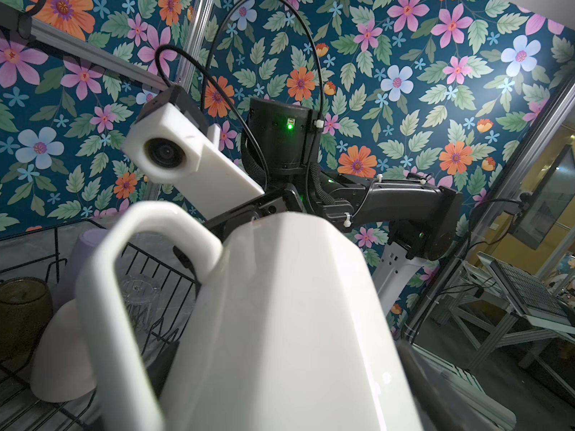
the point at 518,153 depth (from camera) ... 65cm
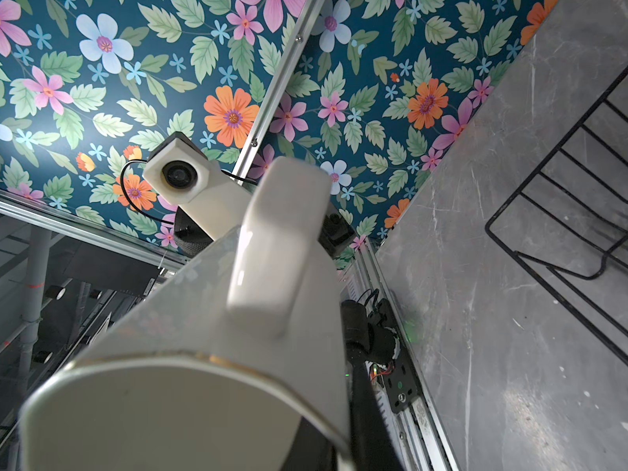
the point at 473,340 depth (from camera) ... 37cm
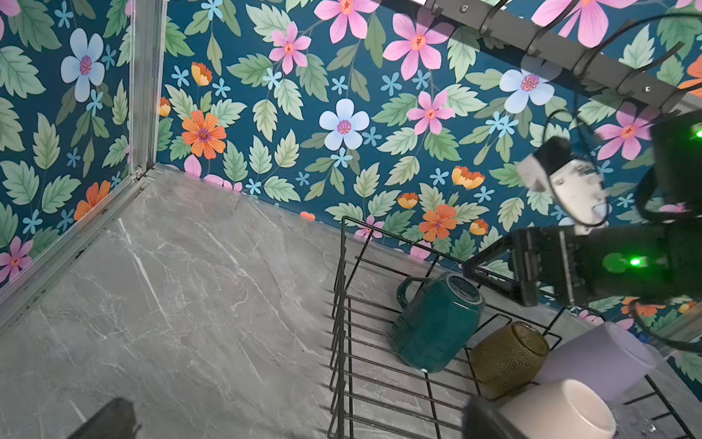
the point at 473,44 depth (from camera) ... 56cm
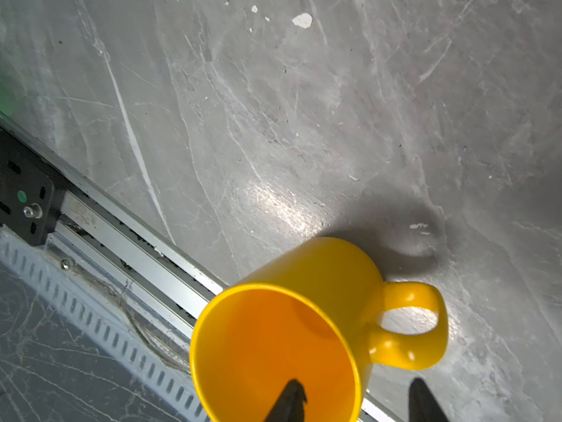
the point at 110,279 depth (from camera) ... 31cm
